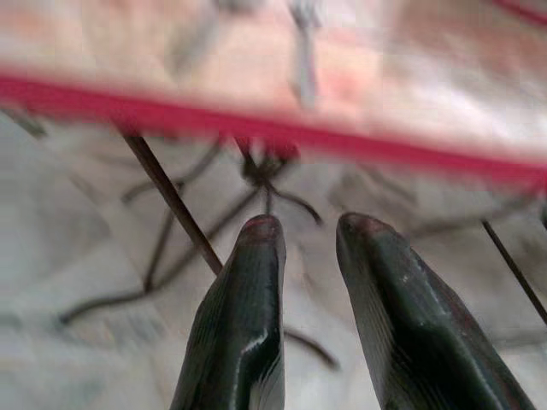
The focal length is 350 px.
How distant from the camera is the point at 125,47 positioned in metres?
0.142

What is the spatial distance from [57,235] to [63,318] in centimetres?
24.5

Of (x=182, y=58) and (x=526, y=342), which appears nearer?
(x=182, y=58)

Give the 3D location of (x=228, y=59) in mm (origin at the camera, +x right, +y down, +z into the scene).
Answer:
(-18, -61, 148)

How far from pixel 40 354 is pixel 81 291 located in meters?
0.149

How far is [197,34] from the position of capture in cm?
16.0

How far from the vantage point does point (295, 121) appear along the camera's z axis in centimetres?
15.6

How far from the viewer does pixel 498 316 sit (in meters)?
0.922

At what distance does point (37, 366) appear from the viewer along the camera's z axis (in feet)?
2.491

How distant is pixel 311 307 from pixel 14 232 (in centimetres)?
81.7

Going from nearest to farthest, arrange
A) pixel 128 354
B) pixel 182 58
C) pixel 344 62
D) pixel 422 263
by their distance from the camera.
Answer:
pixel 422 263 → pixel 182 58 → pixel 344 62 → pixel 128 354

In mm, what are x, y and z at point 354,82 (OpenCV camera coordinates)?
(40, -56, 163)

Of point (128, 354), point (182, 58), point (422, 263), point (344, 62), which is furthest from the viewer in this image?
point (128, 354)

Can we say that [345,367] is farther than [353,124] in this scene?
Yes

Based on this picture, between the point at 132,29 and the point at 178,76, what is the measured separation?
33 millimetres

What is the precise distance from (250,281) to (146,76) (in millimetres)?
116

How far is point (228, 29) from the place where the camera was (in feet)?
0.562

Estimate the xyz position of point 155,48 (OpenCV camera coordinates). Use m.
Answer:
(-0.048, -0.064, 0.144)

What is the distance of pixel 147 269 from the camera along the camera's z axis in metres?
0.909

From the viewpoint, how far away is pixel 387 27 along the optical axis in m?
0.220

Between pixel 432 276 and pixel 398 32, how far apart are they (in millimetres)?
201

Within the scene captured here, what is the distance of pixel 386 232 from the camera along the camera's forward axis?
0.079 meters

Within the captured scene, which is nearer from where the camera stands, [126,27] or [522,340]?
[126,27]
